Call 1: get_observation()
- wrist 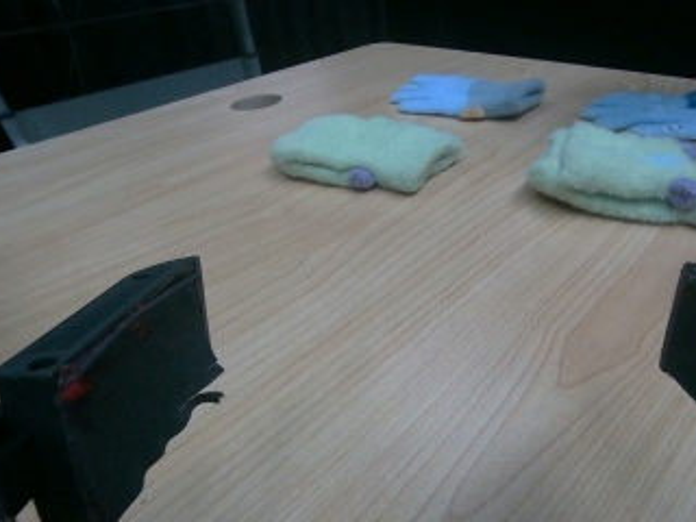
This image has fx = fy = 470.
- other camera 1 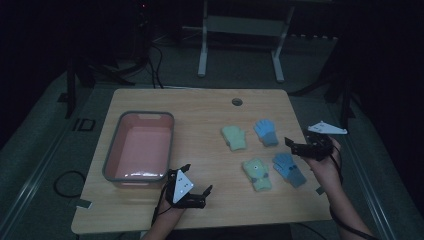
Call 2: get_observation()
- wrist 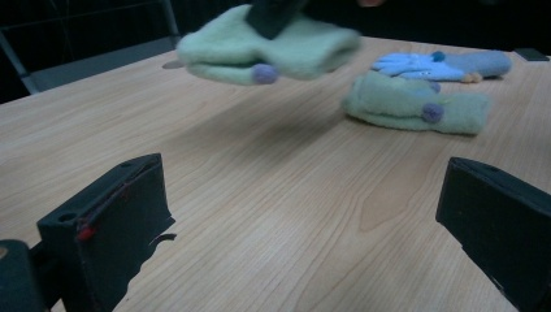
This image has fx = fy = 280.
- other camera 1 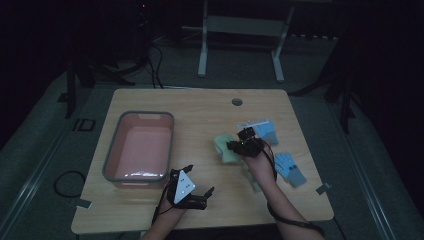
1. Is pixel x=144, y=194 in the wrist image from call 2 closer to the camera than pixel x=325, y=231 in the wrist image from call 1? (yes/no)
Yes
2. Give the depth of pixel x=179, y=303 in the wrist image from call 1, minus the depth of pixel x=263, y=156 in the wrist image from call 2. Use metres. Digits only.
-0.13
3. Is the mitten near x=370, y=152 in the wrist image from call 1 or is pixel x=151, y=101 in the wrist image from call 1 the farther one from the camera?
pixel x=151, y=101 in the wrist image from call 1
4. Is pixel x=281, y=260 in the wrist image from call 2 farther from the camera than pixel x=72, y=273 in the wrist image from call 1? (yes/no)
No
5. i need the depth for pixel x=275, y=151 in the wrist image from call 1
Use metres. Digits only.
0.30
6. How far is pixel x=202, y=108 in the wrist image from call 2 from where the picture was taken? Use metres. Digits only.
0.31
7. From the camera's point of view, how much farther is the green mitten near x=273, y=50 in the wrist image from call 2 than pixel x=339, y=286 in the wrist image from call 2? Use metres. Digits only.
0.03
